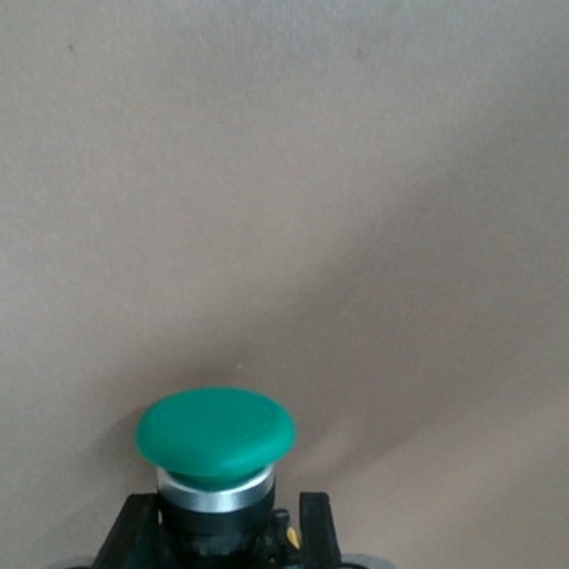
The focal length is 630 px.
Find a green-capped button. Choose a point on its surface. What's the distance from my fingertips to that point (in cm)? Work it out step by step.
Where the fingertips would meet: at (228, 529), depth ~ 16.4 cm
Green-capped button: at (206, 435), depth ~ 14.5 cm
Ahead = object depth - fingertip depth = 14.5 - 16.4 = -1.9 cm
Right of the fingertips ~ -0.4 cm
Down from the fingertips ~ -2.9 cm
Total distance = sqrt(ahead**2 + right**2 + down**2) = sqrt((-1.9)**2 + (-0.4)**2 + (-2.9)**2) = 3.5 cm
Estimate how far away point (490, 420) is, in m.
0.20
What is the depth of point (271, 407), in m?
0.15
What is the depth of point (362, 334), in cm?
18.3
